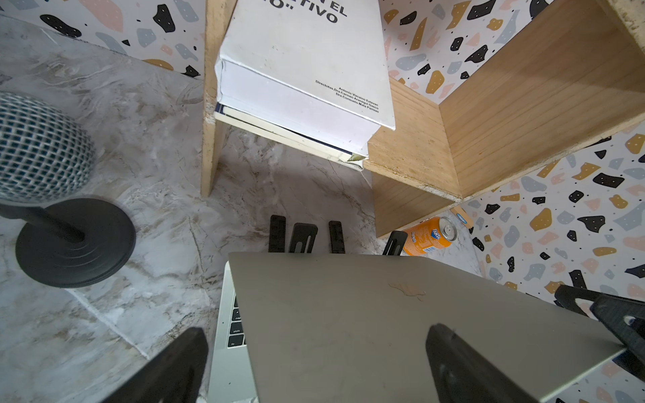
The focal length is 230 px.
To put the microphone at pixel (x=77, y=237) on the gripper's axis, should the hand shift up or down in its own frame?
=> Move the gripper down.
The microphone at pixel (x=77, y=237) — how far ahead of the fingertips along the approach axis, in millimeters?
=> Estimated 176 millimeters.
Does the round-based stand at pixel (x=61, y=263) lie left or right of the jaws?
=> I'm going with left.
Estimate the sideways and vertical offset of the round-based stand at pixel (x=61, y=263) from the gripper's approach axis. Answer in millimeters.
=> Shift 314 millimeters left and 90 millimeters down.
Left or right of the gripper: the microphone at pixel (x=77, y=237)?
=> Confirmed: left.
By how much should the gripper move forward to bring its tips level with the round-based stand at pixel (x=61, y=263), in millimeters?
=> 157 millimeters more.
